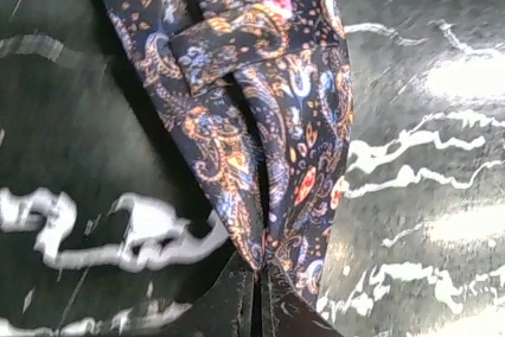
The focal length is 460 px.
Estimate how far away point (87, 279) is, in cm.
14.6
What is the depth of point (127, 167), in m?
0.14
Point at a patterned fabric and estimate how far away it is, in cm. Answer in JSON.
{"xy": [222, 4], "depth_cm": 12.2}
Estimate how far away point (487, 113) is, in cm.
18.9
